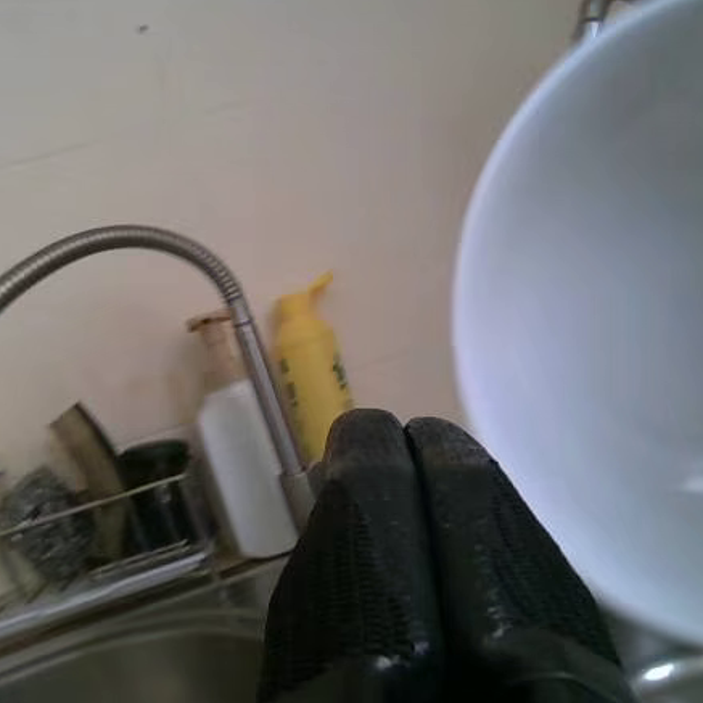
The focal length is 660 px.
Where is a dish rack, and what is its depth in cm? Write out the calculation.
Position in the image: (34, 604)
Opposite edges: (46, 516), (80, 615)
Size in pixels = sqrt((80 - 46)^2 + (615 - 516)^2) = 105 px
Actual size ≈ 7.2 cm
Distance = focal length * actual size / size in pixels = 660 * 7.2 / 105 = 45.3 cm
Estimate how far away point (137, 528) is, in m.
0.47
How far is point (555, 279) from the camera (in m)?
0.15
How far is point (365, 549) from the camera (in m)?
0.06
